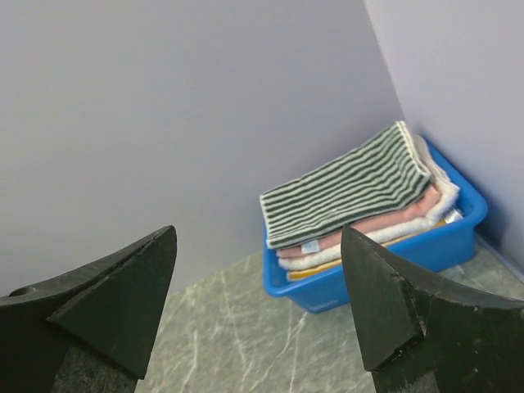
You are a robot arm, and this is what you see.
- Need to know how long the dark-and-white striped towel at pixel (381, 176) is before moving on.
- ~0.332 m
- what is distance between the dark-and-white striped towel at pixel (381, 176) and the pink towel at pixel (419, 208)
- ~0.100 m
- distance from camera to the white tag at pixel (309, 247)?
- ~0.647 m
